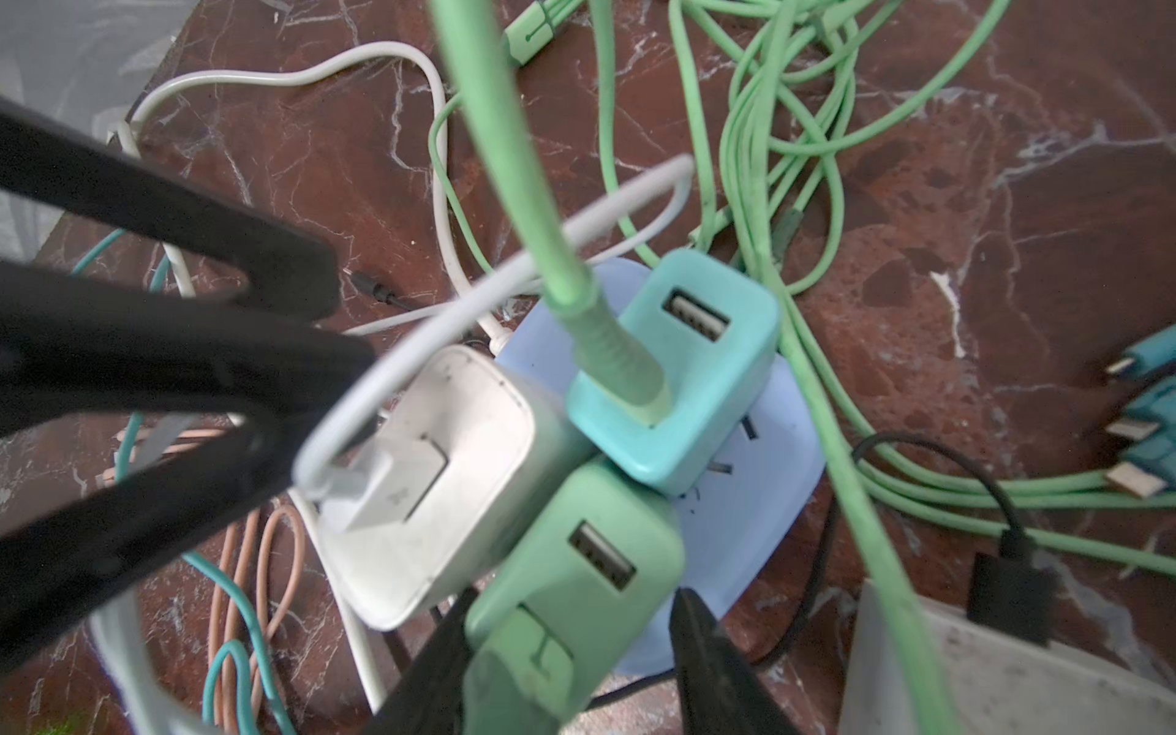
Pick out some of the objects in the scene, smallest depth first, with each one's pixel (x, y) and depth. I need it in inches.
1. white usb charger: [470, 454]; 2.8 in
2. turquoise usb charger: [713, 330]; 3.0 in
3. black cable: [1012, 516]; 4.2 in
4. blue power strip: [764, 474]; 4.3 in
5. black cable: [814, 583]; 5.0 in
6. green cable: [981, 33]; 5.4 in
7. green cable: [743, 143]; 5.7 in
8. green cable: [703, 238]; 5.9 in
9. white cable: [375, 690]; 6.0 in
10. green cable: [242, 667]; 6.1 in
11. teal cable: [259, 644]; 6.7 in

